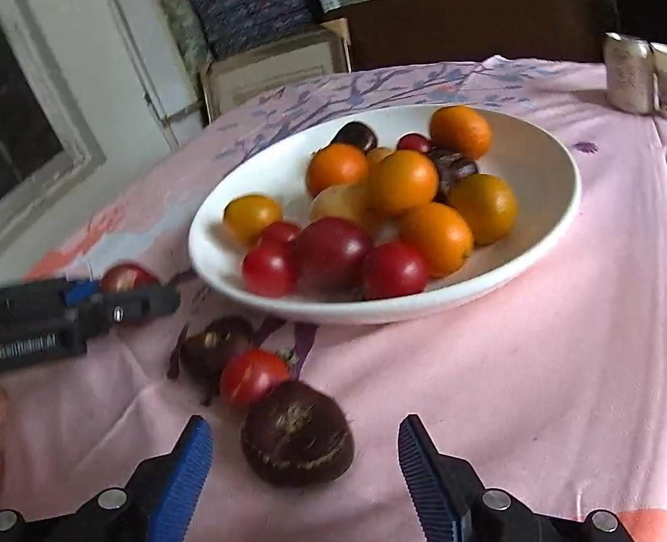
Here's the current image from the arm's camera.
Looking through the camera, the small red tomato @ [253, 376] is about 15.6cm away.
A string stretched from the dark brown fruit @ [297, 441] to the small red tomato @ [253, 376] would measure 3.7cm.
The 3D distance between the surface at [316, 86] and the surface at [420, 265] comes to 58.7cm.
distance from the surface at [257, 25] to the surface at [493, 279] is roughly 161.9cm
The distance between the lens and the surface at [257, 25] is 135.9cm.
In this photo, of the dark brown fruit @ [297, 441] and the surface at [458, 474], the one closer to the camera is the surface at [458, 474].
